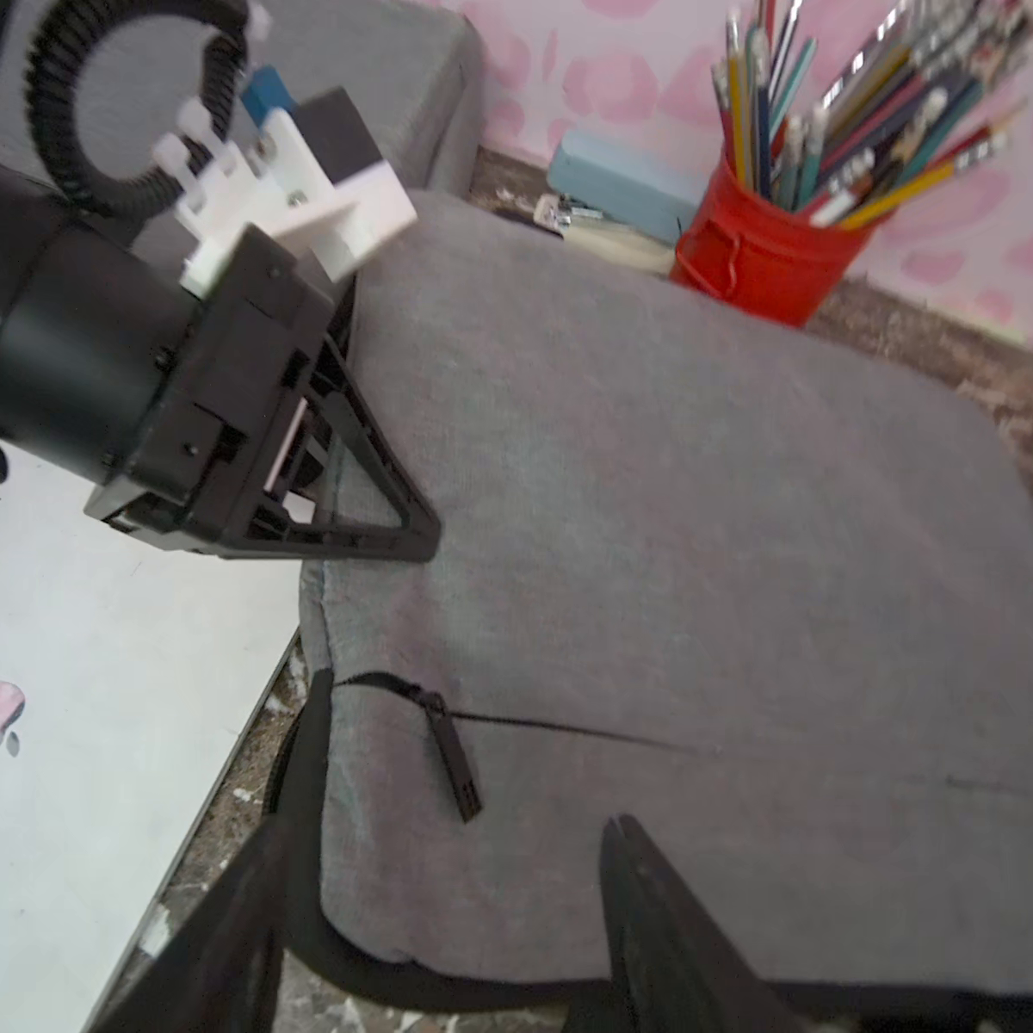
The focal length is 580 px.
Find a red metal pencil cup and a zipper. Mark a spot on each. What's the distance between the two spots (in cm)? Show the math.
Red metal pencil cup: pixel (751, 256), depth ≈ 31.6 cm
Zipper: pixel (441, 719), depth ≈ 18.3 cm
Offset across the image ≈ 25.7 cm
Depth offset = 31.6 - 18.3 = 13.3 cm
Total distance = sqrt(offset across the image^2 + depth offset^2) = sqrt(25.7^2 + 13.3^2) = 28.9 cm
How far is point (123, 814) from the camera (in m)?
0.249
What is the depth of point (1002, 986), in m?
0.207
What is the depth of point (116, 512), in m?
0.158
